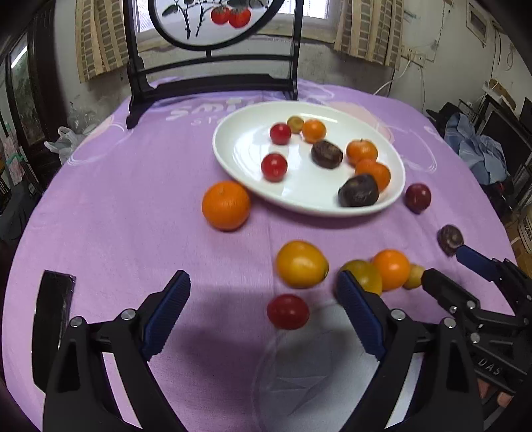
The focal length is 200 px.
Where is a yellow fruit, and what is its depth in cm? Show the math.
Position in the image: (301, 264)
Endpoints: (284, 282), (317, 248)
Span in pixels = √((317 − 284)² + (282 − 248)²) = 47 px
True span ≈ 3.6 cm
Depth = focal length × true span / span in pixels = 200 × 3.6 / 47 = 15.3 cm
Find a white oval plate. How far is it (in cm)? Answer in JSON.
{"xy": [246, 156], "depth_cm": 25.3}
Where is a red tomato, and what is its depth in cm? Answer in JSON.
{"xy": [288, 311], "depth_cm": 13.0}
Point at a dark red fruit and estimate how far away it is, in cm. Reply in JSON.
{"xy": [418, 197], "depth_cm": 20.2}
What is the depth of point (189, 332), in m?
0.136
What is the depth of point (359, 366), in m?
0.120
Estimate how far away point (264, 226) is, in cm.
19.8
